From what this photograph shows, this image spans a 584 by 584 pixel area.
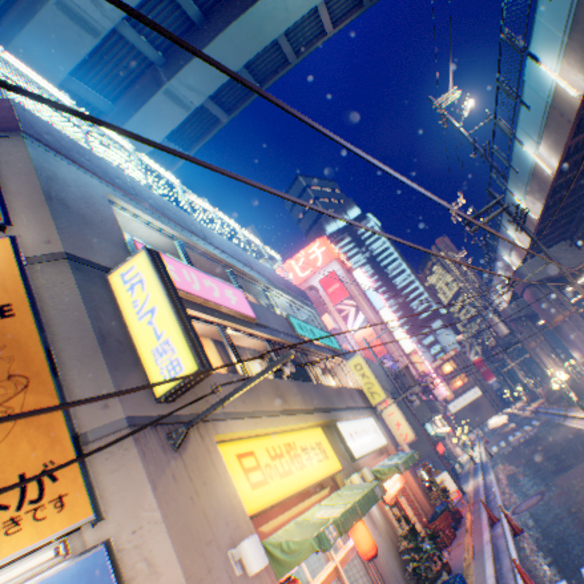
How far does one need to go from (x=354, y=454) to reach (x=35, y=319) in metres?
10.3

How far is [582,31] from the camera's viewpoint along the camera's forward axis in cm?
1085

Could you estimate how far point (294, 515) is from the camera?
8.67m

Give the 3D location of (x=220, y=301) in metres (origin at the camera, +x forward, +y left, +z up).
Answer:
(11.27, 1.75, -0.23)

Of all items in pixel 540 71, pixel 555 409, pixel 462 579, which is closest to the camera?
pixel 462 579

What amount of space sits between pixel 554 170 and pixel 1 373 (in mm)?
19361

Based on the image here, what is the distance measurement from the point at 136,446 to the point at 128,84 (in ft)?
69.6

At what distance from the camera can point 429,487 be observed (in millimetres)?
19085

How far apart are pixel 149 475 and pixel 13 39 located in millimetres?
18840

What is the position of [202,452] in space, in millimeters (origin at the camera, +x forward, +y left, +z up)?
(7008, 1345, -2534)

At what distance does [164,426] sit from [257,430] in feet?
9.33

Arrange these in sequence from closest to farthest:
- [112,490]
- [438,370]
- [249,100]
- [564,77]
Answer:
[112,490] < [564,77] < [249,100] < [438,370]

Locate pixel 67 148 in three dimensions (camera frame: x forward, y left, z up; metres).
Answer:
(9.70, 4.70, 3.08)

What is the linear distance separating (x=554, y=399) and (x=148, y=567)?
3869 centimetres

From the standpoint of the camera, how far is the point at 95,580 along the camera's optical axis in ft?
16.0

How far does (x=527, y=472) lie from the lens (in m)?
18.1

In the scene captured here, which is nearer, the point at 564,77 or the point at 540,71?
the point at 564,77

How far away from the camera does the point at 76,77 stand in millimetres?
20902

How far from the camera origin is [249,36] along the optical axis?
21.1 meters

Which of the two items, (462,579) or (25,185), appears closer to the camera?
(25,185)

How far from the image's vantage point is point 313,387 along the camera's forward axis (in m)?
13.9

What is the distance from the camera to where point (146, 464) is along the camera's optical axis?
19.3ft

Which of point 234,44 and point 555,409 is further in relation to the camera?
point 555,409
